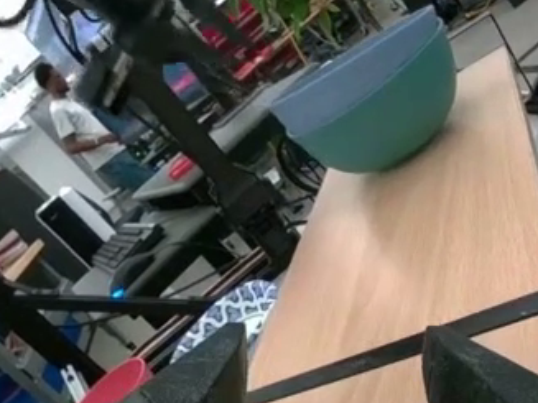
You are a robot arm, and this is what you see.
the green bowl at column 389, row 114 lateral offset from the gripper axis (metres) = right 0.070
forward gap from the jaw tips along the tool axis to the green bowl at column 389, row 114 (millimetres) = 361
